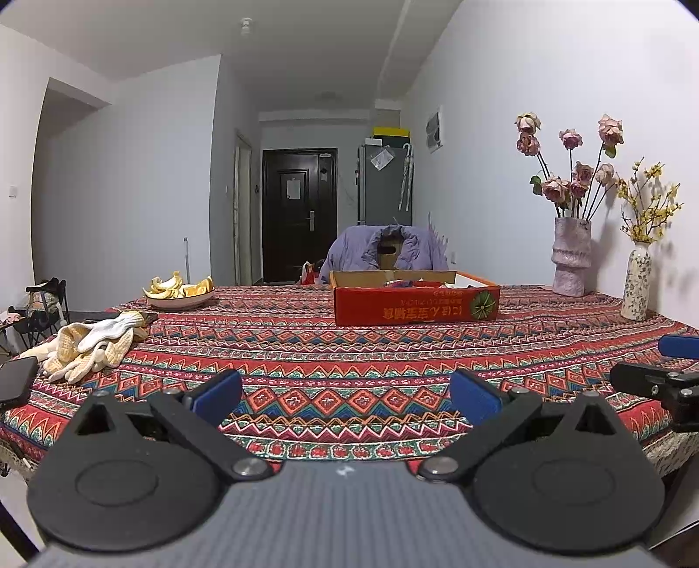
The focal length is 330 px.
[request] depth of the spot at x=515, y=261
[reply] 141.8 centimetres
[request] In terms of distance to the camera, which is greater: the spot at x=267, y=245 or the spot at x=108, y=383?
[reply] The spot at x=267, y=245
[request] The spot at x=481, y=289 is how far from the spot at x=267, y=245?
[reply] 477.4 centimetres
